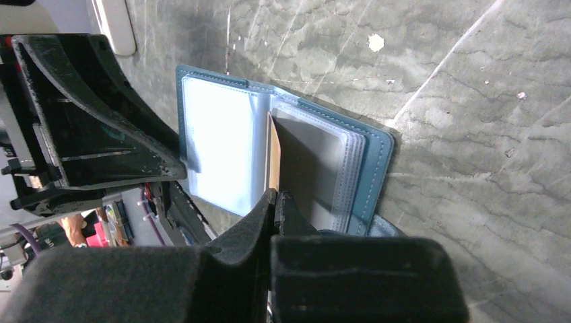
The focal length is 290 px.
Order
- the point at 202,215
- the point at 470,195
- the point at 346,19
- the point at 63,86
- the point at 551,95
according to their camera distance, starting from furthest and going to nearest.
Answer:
the point at 202,215
the point at 63,86
the point at 346,19
the point at 470,195
the point at 551,95

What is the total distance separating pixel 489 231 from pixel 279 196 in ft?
0.274

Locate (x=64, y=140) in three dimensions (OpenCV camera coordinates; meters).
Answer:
(-0.150, -0.013, 0.192)

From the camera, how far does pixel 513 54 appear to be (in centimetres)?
8.7

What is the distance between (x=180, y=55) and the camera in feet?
0.884

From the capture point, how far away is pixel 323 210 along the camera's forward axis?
6.17 inches

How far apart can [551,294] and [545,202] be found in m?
0.032

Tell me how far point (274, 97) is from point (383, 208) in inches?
3.41

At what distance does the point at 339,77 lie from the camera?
138 millimetres

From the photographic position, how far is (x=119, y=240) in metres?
0.858

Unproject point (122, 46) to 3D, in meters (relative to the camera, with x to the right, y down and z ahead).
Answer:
(-0.206, -0.139, 0.355)

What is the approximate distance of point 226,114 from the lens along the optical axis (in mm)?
193

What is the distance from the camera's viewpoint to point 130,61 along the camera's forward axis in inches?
15.77

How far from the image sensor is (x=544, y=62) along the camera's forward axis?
0.082m

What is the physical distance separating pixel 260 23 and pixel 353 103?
8.0 centimetres

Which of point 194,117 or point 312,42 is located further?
point 194,117

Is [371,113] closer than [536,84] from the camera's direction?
No

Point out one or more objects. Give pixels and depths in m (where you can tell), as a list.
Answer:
- yellow credit card (271, 155)
- open card holder (215, 148): 0.208 m
